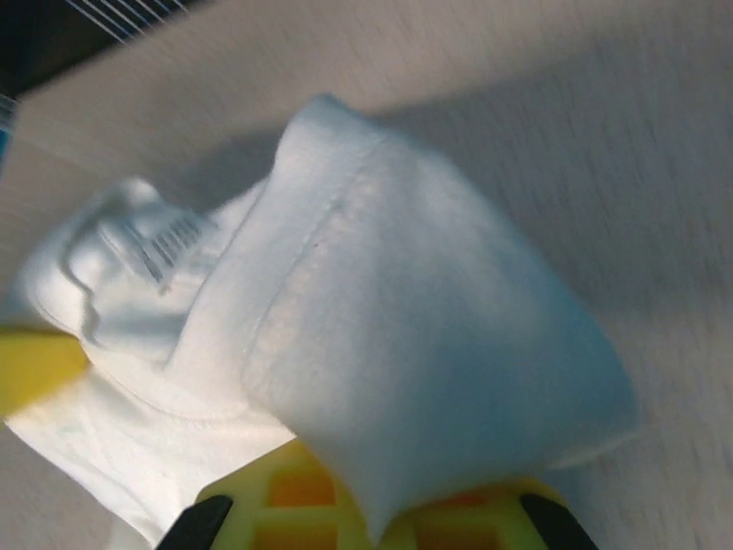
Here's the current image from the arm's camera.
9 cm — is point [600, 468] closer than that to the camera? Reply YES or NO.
NO
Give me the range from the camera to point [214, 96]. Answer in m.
0.364
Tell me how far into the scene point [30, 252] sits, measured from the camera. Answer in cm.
48.4
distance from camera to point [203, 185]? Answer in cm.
34.3
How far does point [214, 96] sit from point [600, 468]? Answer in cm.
36.4
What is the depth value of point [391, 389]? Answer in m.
0.060
